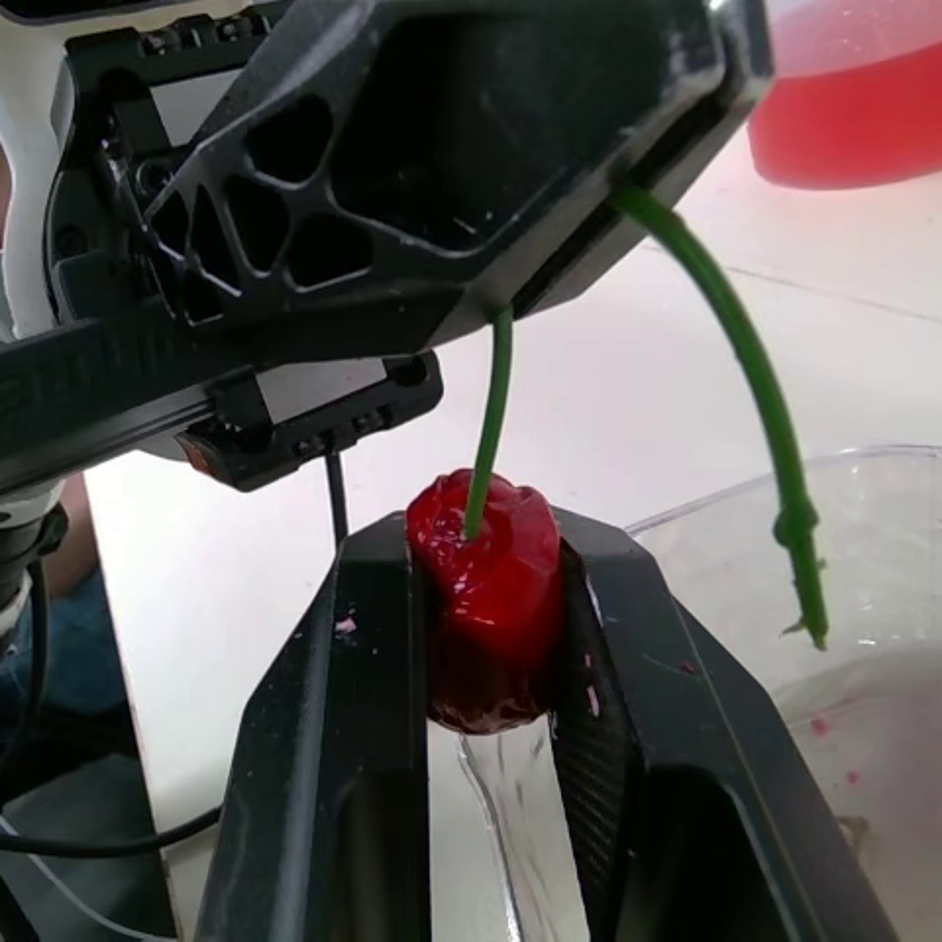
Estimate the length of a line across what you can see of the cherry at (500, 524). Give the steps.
Actual size ≈ 1.5 cm
Endpoints: (409, 536), (555, 518)
Size in pixels = √((555 − 409)² + (536 − 518)²) = 147 px
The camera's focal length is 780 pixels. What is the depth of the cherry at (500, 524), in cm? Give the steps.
Distance from the camera = focal length × actual size / size in pixels = 780 × 1.5 / 147 = 8.0 cm
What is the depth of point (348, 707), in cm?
6.1
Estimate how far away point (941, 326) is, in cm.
33.1
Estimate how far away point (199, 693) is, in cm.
36.6
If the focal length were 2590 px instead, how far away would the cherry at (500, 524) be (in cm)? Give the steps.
Distance from the camera = focal length × actual size / size in pixels = 2590 × 1.5 / 147 = 26.4 cm
